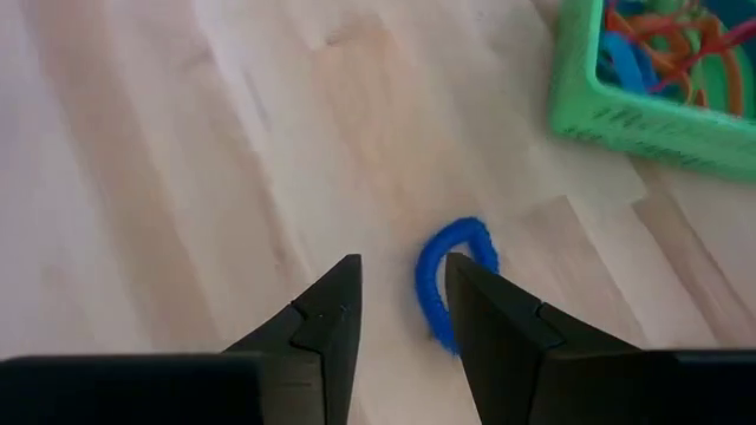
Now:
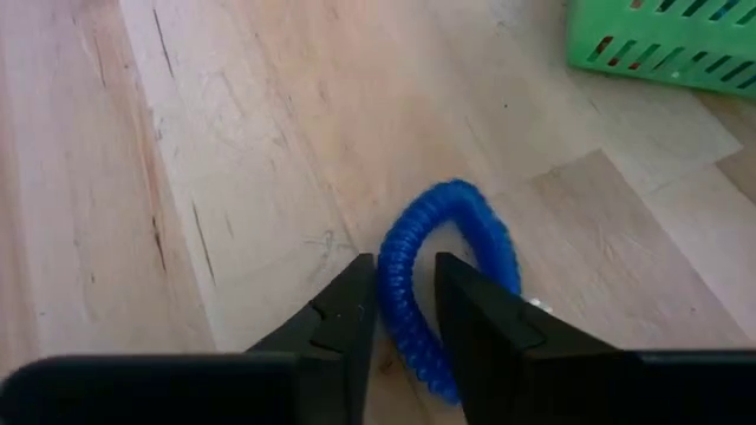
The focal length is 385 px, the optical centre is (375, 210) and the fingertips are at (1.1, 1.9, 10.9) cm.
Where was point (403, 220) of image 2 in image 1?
[431, 245]
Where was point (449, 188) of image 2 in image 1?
[465, 224]
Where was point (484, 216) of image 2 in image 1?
[487, 244]
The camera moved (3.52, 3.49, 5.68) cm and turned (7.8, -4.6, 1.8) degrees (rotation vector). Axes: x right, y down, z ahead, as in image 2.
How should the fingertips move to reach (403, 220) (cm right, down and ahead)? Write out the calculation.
Match in image 1: (431, 245)
Lens distortion: small
Corrected for the turn = (431, 245) rotated by (-7.8, 4.6, -1.8) degrees = (467, 297)
Shift in y = 297 - 220 = 77 px
Pixels from centre = 297 - 210 = 87 px
Depth = (focal length * move down - pixels from centre * move ahead) / shift = (385 * 3.49 - 87 * 5.68) / 77 = (1343.65 - 494.16) / 77 = 849.49 / 77 = 11.0 cm
Right of the camera = (x - centre x) * depth / focal length = (403 - 375) * 11.0 / 385 = 0.8 cm
Down from the camera = (y - centre y) * depth / focal length = (220 - 210) * 11.0 / 385 = 0.3 cm
From the fingertips = (right, down, depth) - fingertips = (0.8, 0.3, 11.0) - (1.1, 1.9, 10.9) = (-0.3, -1.6, 0.1) cm
Would the fingertips close on that exact spot? maybe
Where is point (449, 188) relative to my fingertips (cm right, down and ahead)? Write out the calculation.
Match in image 1: (465, 224)
Lens distortion: small
Corrected for the turn = (465, 224) rotated by (-7.8, 4.6, -1.8) degrees = (501, 275)
Shift in y = 275 - 188 = 87 px
Pixels from centre = 275 - 210 = 65 px
Depth = (focal length * move down - pixels from centre * move ahead) / shift = (385 * 3.49 - 65 * 5.68) / 87 = (1343.65 - 369.2) / 87 = 974.45 / 87 = 11.2 cm
Right of the camera = (x - centre x) * depth / focal length = (449 - 375) * 11.2 / 385 = 2.2 cm
Down from the camera = (y - centre y) * depth / focal length = (188 - 210) * 11.2 / 385 = -0.6 cm
From the fingertips = (right, down, depth) - fingertips = (2.2, -0.6, 11.2) - (1.1, 1.9, 10.9) = (1.1, -2.5, 0.3) cm
Would the fingertips close on that exact spot? no
